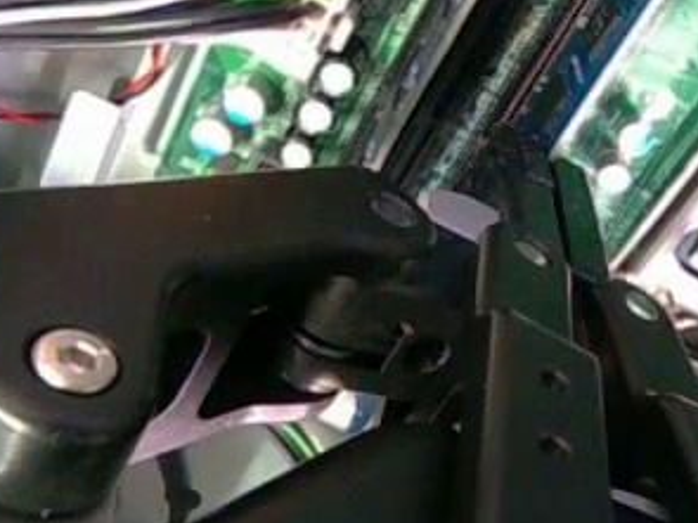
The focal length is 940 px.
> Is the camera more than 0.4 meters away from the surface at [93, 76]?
no
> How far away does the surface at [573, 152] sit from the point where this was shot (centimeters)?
That's 18.1 centimeters.
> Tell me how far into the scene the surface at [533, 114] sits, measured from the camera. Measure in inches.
The surface at [533, 114] sits about 7.0 inches away.
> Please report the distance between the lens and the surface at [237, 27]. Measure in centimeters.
It's about 14.0 centimeters away.
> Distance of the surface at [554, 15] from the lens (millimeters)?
166 millimeters.
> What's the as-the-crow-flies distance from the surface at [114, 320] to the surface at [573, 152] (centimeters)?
I'd say 12.0 centimeters.
